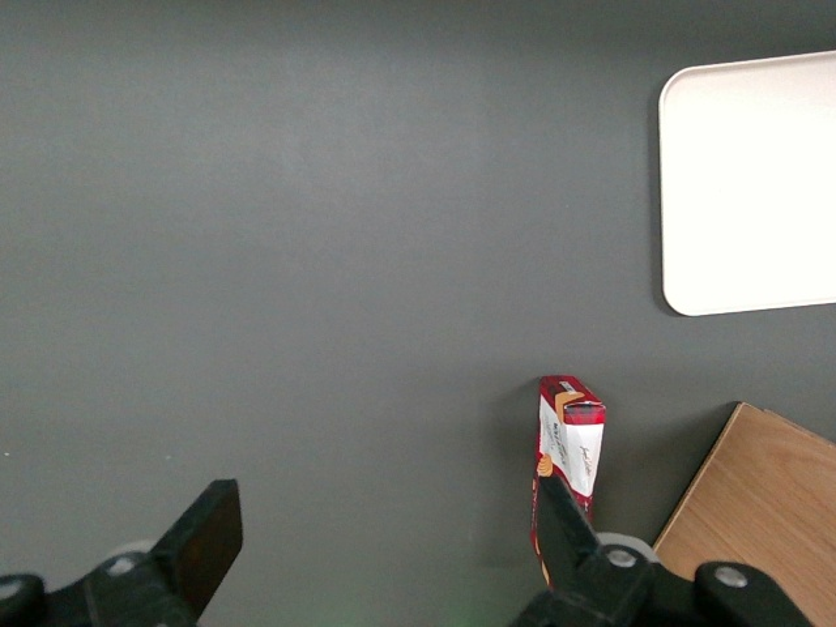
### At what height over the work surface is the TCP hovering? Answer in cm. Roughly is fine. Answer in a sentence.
The fingertips are 43 cm off the work surface.

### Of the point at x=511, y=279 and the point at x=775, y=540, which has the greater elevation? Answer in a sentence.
Of the point at x=511, y=279 and the point at x=775, y=540, the point at x=775, y=540 is higher.

